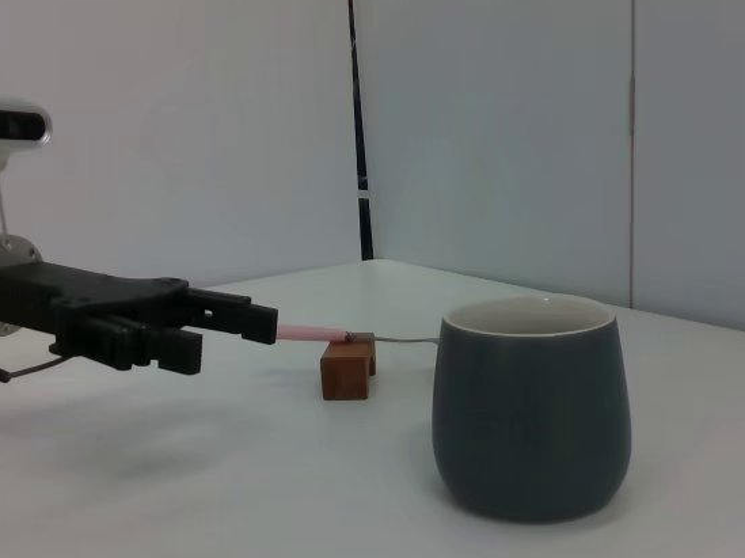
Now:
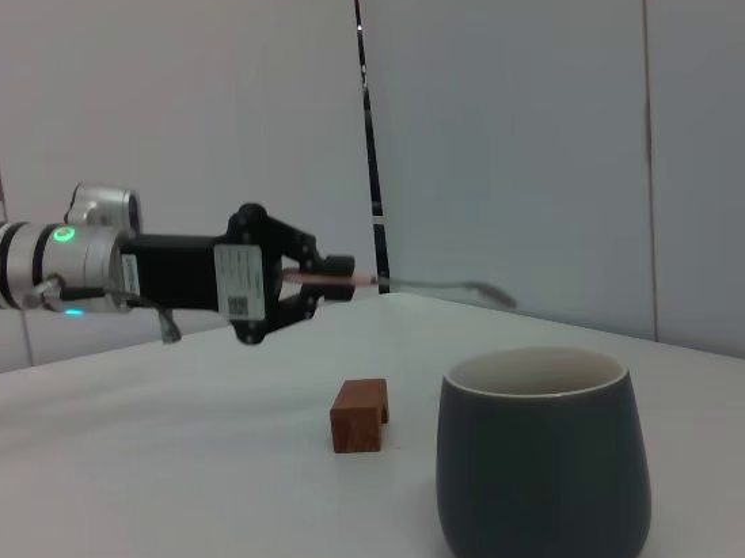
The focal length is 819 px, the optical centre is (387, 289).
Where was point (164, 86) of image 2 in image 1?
[156, 43]
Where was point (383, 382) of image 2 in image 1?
[371, 335]
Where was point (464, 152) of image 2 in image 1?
[451, 122]
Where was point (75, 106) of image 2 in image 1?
[66, 59]
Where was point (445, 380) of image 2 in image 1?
[445, 323]
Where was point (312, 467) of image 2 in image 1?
[305, 411]
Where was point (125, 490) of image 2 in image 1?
[123, 428]
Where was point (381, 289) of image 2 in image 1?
[365, 256]
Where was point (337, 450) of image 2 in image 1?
[326, 397]
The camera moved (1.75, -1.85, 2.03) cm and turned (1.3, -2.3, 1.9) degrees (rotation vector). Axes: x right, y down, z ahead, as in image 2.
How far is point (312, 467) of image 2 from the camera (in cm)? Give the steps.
Same point in image 1: (305, 411)
Lens distortion: small
Without the rotation = (305, 411) rotated by (-1.3, 2.3, -1.9) degrees = (342, 432)
Parallax in y = 432 - 467 = -35 px
Pixels from centre = 432 - 289 = 143 px
Depth = (focal length * move down - pixels from centre * move ahead) / parallax = (819 * (-1.85) - 143 * 2.03) / (-35) = (-1515.15 - 290.29) / (-35) = -1805.44 / (-35) = 51.6 cm
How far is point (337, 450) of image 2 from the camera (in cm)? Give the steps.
Same point in image 1: (326, 397)
Lens distortion: small
Without the rotation = (326, 397) rotated by (-1.3, 2.3, -1.9) degrees = (363, 417)
Parallax in y = 417 - 450 = -33 px
Pixels from centre = 417 - 289 = 128 px
Depth = (focal length * move down - pixels from centre * move ahead) / parallax = (819 * (-1.85) - 128 * 2.03) / (-33) = (-1515.15 - 259.84) / (-33) = -1774.99 / (-33) = 53.8 cm
